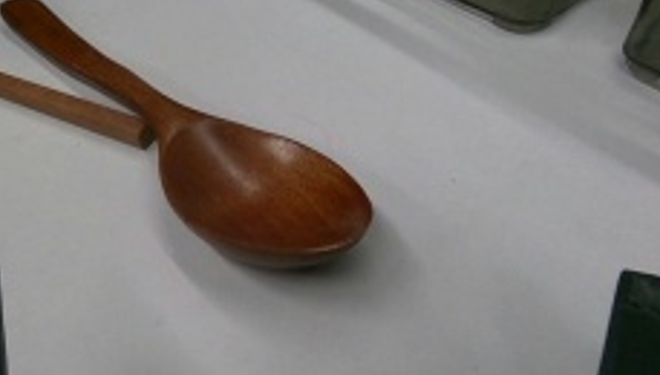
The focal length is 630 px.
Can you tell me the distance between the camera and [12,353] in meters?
0.140

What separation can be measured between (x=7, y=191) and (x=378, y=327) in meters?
0.116

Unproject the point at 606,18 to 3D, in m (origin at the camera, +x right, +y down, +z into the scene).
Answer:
(0.087, -0.053, 0.219)

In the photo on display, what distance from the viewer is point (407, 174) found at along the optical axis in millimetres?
176

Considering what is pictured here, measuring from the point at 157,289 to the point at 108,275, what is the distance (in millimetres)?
15

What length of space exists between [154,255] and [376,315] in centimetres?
5.9

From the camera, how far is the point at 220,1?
23.8 centimetres

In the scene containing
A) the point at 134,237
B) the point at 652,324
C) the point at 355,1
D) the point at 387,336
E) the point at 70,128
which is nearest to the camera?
the point at 652,324

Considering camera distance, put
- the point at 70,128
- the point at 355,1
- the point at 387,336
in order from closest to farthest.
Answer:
the point at 387,336 < the point at 70,128 < the point at 355,1

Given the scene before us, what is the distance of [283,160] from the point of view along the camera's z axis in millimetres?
156

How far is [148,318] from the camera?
0.479 ft

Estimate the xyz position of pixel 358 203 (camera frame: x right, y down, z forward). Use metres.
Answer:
(0.006, 0.004, 0.154)

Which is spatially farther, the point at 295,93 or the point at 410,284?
the point at 295,93

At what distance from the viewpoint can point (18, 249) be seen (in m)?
0.161

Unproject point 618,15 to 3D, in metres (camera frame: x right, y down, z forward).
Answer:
(0.090, -0.054, 0.220)

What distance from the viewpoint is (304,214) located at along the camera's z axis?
14.8 centimetres

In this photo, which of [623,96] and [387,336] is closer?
[387,336]

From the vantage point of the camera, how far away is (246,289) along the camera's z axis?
5.95 inches

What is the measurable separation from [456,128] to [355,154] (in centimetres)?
3.0

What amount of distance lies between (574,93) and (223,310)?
120 millimetres

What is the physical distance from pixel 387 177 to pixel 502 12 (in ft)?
0.255

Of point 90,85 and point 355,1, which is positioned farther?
point 355,1

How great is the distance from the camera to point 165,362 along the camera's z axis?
0.139m
